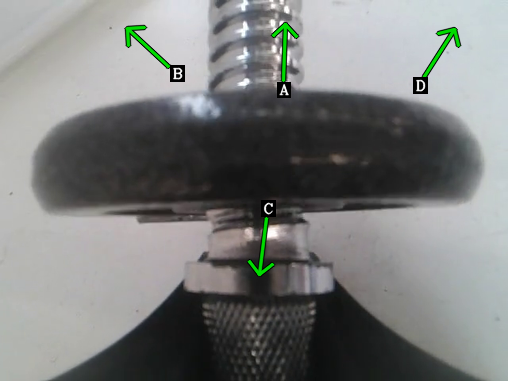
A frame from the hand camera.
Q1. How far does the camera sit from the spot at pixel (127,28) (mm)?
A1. About 182 millimetres.

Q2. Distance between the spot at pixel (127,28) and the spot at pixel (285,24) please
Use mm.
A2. About 120 millimetres.

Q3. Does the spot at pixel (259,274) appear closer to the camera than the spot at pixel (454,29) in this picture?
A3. Yes.

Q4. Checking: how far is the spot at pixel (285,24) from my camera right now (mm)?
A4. About 87 millimetres.

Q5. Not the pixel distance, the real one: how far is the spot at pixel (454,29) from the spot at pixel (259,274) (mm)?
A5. About 136 millimetres.

